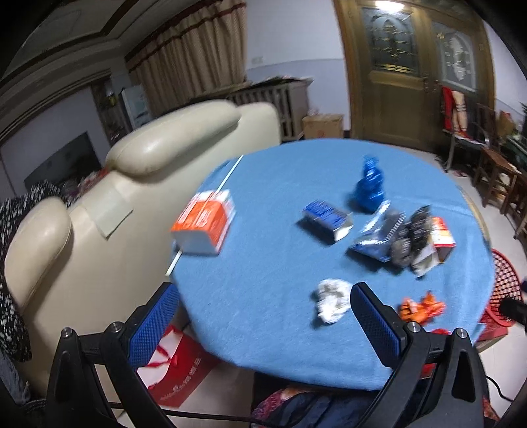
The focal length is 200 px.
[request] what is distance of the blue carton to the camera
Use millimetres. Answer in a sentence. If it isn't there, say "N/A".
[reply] It's 355 mm away.
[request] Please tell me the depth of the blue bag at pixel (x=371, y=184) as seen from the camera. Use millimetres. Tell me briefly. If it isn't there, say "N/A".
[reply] 364 mm or so.
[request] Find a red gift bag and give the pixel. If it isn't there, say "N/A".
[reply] (x=178, y=372)
